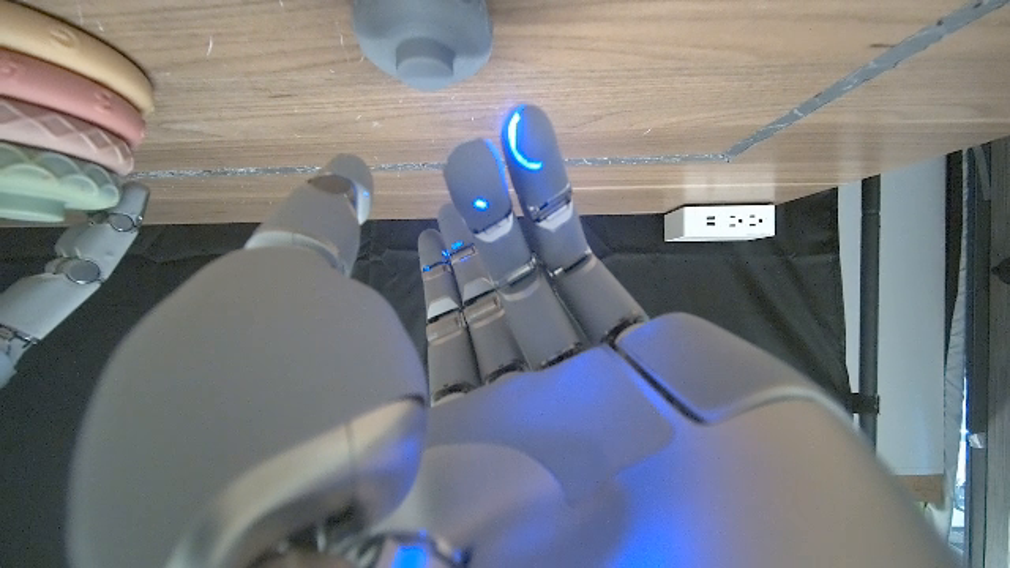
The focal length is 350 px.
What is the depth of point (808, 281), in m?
0.56
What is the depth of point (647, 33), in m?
0.17
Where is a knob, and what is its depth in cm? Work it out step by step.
Position in the image: (422, 37)
Edges: (359, 45), (493, 45)
Apparent span = 493 − 359 = 134 px
Real span ≈ 5.8 cm
Distance = focal length × real span ÷ apparent span = 350 × 5.8 ÷ 134 = 15.1 cm
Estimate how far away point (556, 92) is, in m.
0.22
